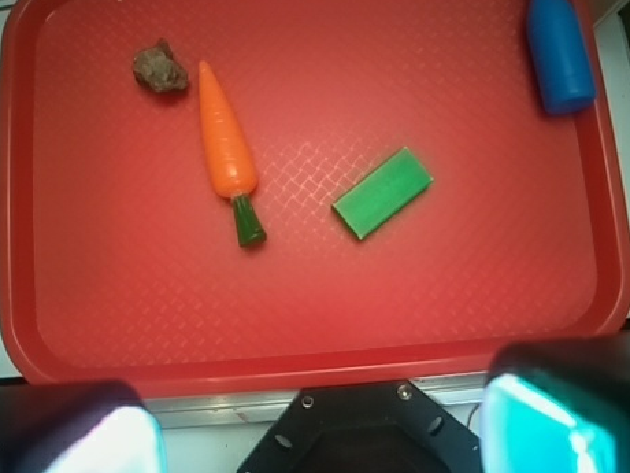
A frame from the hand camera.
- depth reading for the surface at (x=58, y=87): 313 mm
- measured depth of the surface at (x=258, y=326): 294 mm
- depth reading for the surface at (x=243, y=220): 288 mm
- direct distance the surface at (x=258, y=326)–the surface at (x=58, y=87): 218 mm
